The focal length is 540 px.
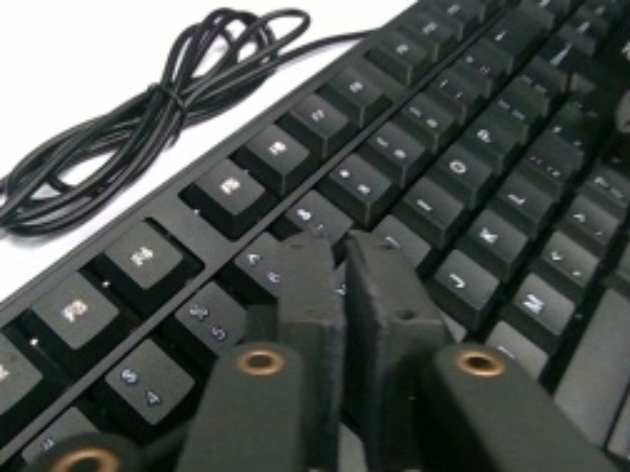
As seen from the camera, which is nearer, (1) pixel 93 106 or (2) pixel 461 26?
(1) pixel 93 106

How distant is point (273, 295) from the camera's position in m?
0.124

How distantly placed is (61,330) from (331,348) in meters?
0.063

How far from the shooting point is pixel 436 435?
70mm

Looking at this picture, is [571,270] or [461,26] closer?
[571,270]

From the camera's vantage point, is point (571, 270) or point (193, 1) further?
point (193, 1)

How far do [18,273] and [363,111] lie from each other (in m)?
0.106

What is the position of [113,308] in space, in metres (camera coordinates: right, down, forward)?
(-0.043, 0.015, 0.113)

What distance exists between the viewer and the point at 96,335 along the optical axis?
10.9cm

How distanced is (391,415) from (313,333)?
17mm

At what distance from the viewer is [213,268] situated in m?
0.128

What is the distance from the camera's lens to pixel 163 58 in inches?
7.48

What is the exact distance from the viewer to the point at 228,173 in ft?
0.457

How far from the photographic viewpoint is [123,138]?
161mm

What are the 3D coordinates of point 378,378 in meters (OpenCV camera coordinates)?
(0.009, 0.021, 0.079)

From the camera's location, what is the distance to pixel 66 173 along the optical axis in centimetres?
15.2

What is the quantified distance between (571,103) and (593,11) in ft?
0.225
